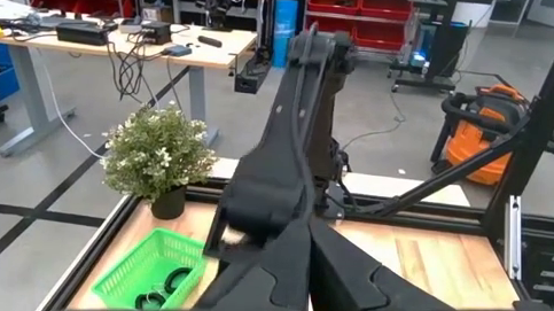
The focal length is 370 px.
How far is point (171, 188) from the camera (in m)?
0.689
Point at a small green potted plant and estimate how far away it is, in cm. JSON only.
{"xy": [161, 158], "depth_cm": 61.9}
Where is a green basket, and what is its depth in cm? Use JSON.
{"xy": [165, 251], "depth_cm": 64.6}
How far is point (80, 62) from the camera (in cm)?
398.6
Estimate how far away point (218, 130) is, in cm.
289.6
